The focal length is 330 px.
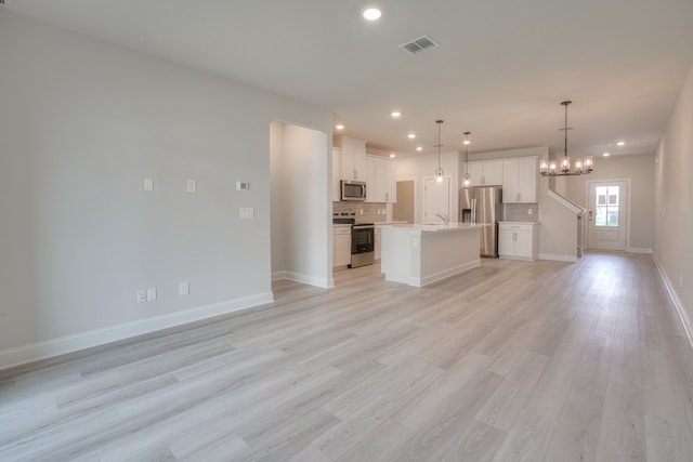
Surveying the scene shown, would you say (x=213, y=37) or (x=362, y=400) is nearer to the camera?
(x=362, y=400)

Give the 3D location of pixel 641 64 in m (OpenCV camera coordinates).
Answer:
(3.09, -1.75, 3.44)

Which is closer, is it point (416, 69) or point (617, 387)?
point (617, 387)

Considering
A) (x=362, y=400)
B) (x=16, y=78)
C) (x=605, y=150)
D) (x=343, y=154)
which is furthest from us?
(x=605, y=150)

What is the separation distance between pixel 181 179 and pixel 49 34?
4.98 feet

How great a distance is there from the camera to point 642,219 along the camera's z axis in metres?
9.24

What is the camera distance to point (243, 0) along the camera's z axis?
2.44 metres

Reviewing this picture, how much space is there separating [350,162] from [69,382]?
18.4 feet

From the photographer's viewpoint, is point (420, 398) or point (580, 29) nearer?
point (420, 398)

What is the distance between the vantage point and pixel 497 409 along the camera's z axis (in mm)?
2053

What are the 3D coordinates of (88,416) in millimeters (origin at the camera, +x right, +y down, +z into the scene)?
(-1585, 1136, 2016)

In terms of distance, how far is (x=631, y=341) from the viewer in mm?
3096

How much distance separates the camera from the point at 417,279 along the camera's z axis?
529 centimetres

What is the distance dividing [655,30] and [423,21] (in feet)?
6.59

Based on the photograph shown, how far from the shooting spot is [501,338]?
10.5ft

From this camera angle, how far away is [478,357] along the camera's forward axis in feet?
9.10

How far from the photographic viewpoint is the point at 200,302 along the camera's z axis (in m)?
3.74

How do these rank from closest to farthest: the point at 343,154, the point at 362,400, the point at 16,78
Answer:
the point at 362,400 < the point at 16,78 < the point at 343,154

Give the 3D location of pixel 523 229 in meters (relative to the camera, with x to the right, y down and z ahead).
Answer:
(4.27, -0.03, 7.92)

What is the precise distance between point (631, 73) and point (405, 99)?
2526mm

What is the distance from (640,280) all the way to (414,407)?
232 inches

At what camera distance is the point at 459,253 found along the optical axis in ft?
21.0

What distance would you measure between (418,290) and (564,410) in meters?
3.00
